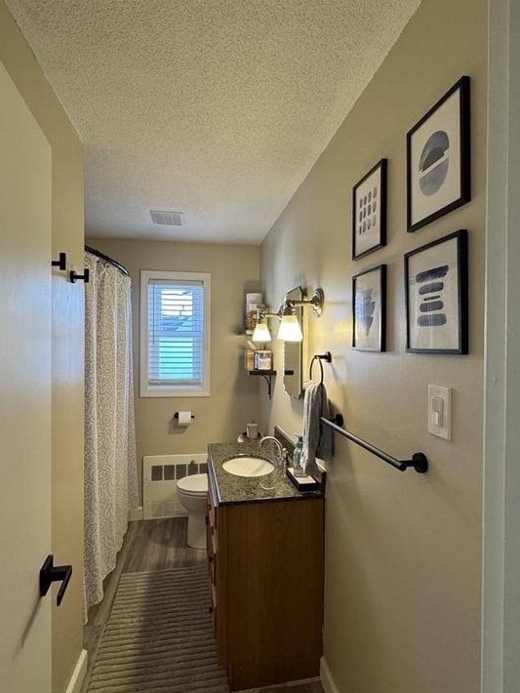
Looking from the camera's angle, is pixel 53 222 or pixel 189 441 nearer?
pixel 53 222

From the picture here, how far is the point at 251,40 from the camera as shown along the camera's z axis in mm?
1180

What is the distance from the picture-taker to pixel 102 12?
43.0 inches

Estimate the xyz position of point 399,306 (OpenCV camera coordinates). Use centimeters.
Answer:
(42, -12, 114)

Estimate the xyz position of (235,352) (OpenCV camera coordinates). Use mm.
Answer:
(-231, 60, 3584)

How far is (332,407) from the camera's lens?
65.6 inches

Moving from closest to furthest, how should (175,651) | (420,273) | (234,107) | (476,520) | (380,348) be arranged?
1. (476,520)
2. (420,273)
3. (380,348)
4. (234,107)
5. (175,651)

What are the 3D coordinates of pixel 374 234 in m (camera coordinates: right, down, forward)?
(0.38, -0.38, 1.27)

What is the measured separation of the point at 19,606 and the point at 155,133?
5.81 feet

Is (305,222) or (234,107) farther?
(305,222)

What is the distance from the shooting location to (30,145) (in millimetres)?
837

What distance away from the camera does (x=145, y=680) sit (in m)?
1.75

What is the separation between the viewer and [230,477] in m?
2.03

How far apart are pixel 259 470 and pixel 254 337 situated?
39.2 inches

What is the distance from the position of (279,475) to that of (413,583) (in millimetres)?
1063

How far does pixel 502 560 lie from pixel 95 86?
1.79m

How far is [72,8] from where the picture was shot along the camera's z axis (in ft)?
3.56

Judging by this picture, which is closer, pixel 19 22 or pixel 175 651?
pixel 19 22

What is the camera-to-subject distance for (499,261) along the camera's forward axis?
41 cm

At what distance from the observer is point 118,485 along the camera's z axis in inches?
110

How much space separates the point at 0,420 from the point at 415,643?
1176 millimetres

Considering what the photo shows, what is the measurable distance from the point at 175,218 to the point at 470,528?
2655 millimetres

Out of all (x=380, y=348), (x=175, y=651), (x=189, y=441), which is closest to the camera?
(x=380, y=348)
